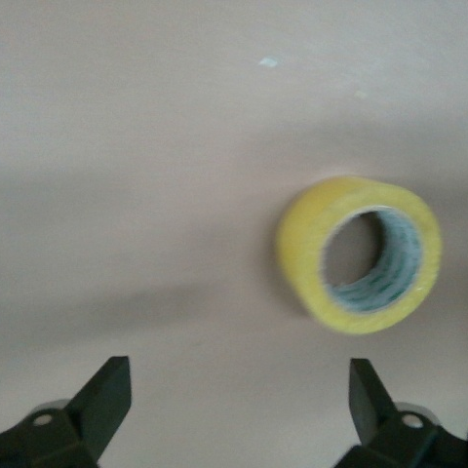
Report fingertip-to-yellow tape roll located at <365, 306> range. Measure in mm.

139

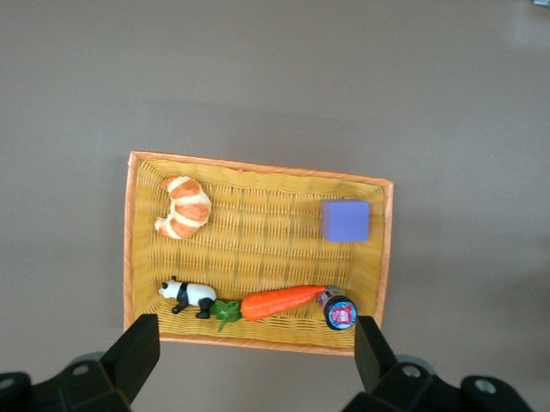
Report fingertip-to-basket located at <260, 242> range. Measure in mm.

396

